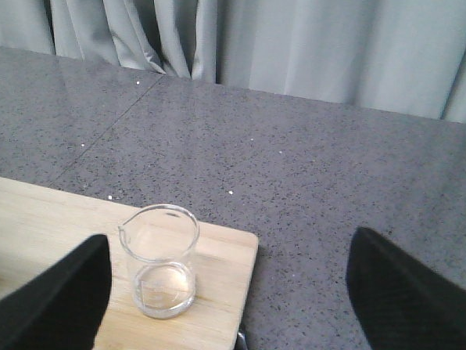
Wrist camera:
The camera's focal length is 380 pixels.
Report the distance the wooden board seen at (31, 224) lies ahead of the fingertips along the gripper's heading. Reply in plain English.

The wooden board seen at (31, 224): 18.0 centimetres.

Give the lateral move that would center the gripper on the wooden board seen at (31, 224). Reply in plain English.

Best guess: 16.3 centimetres to the left.

